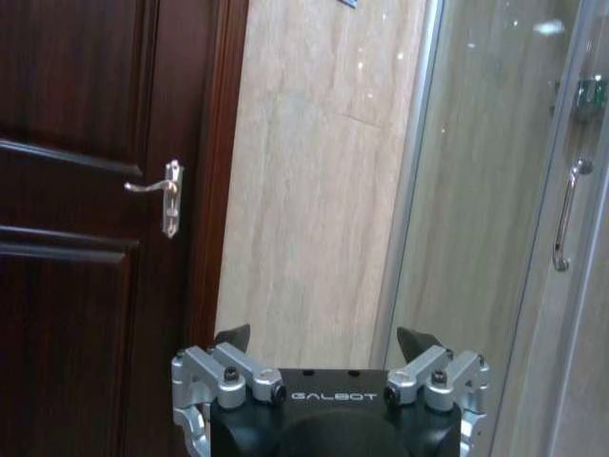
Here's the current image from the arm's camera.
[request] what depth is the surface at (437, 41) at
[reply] It's 34.2 inches away.
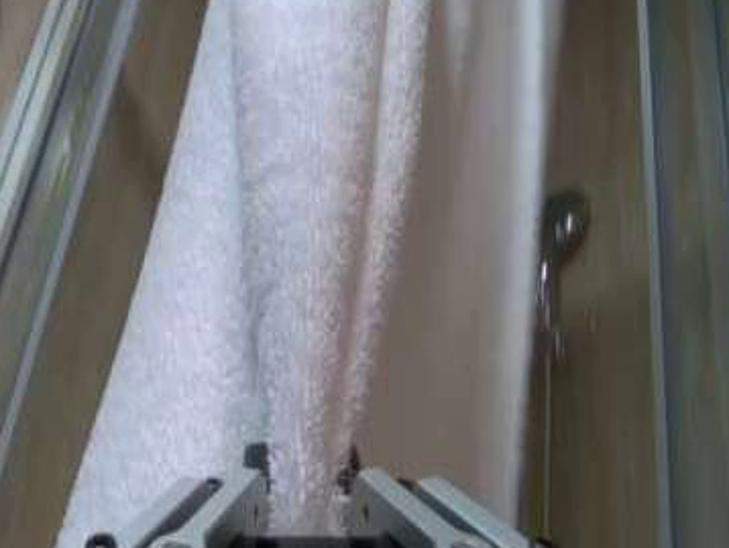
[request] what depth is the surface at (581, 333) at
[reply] It's 45.6 inches away.
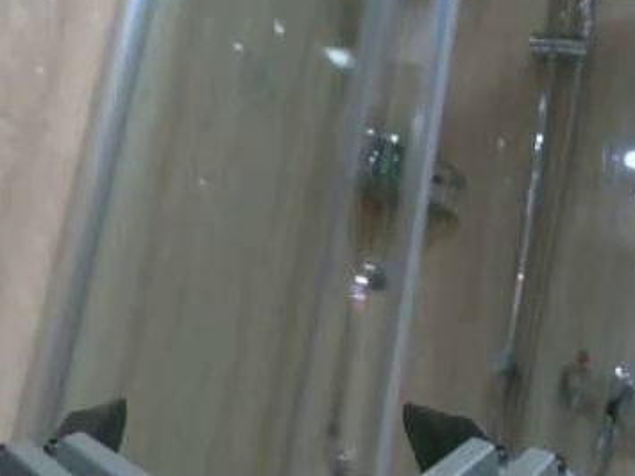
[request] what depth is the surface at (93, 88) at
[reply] It's 30.1 inches away.
